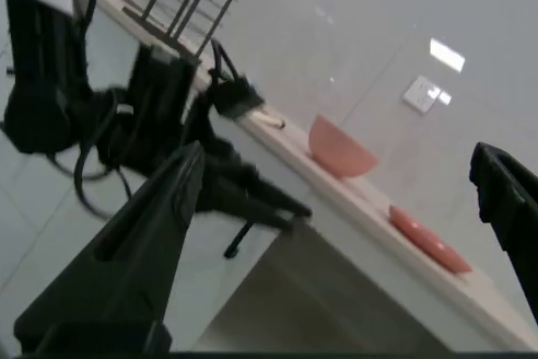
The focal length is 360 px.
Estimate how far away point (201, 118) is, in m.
0.330
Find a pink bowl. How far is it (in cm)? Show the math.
Position in the image: (342, 157)
Endpoints: (310, 132), (364, 172)
Apparent size = √((364 − 310)² + (172 − 132)²) = 67 px
True size ≈ 12.3 cm
Depth = focal length × true size ÷ apparent size = 360 × 12.3 ÷ 67 = 66.1 cm
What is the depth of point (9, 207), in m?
0.756
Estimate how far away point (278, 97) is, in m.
1.237
